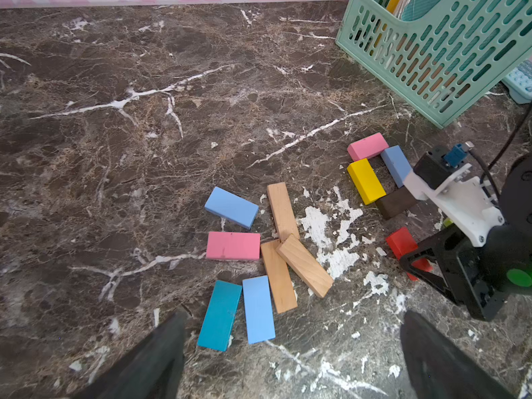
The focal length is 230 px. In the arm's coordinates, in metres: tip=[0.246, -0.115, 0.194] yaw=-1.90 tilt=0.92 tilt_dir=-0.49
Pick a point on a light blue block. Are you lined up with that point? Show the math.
Light blue block: at (395, 165)
Where the gripper would land if it went straight down: (261, 313)
Gap right in the image ≈ 0.191 m
Gap up in the image ≈ 0.190 m
Image right, in the arm's axes = (cos(yaw), sin(yaw)) = (cos(-1.90), sin(-1.90)) = (-0.323, -0.946)
Image up, in the arm's axes = (-sin(yaw), cos(yaw)) = (0.946, -0.323)
Move = gap right * image right + gap up * image up = 0.191 * (-0.323, -0.946) + 0.190 * (0.946, -0.323) = (0.118, -0.242) m
Target = tip + move = (0.246, -0.115) + (0.118, -0.242) = (0.364, -0.357) m
Length of the move = sqrt(0.118^2 + (-0.242)^2) = 0.269 m
Lined up (within 0.02 m)? 0.269 >= 0.02, so no
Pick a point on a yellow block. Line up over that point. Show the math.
Yellow block: at (365, 182)
Where the gripper would land if it went straight down: (261, 313)
Gap right in the image ≈ 0.137 m
Gap up in the image ≈ 0.159 m
Image right, in the arm's axes = (cos(yaw), sin(yaw)) = (cos(-1.90), sin(-1.90)) = (-0.323, -0.946)
Image up, in the arm's axes = (-sin(yaw), cos(yaw)) = (0.946, -0.323)
Move = gap right * image right + gap up * image up = 0.137 * (-0.323, -0.946) + 0.159 * (0.946, -0.323) = (0.106, -0.181) m
Target = tip + move = (0.246, -0.115) + (0.106, -0.181) = (0.352, -0.296) m
Length of the move = sqrt(0.106^2 + (-0.181)^2) = 0.210 m
Already lined up (within 0.02 m)? 0.210 >= 0.02, so no
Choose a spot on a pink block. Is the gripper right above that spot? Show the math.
Pink block: at (367, 147)
Where the gripper would land if it went straight down: (261, 313)
Gap right in the image ≈ 0.149 m
Gap up in the image ≈ 0.218 m
Image right, in the arm's axes = (cos(yaw), sin(yaw)) = (cos(-1.90), sin(-1.90)) = (-0.323, -0.946)
Image up, in the arm's axes = (-sin(yaw), cos(yaw)) = (0.946, -0.323)
Move = gap right * image right + gap up * image up = 0.149 * (-0.323, -0.946) + 0.218 * (0.946, -0.323) = (0.158, -0.211) m
Target = tip + move = (0.246, -0.115) + (0.158, -0.211) = (0.404, -0.326) m
Length of the move = sqrt(0.158^2 + (-0.211)^2) = 0.264 m
Lined up (within 0.02 m)? 0.264 >= 0.02, so no
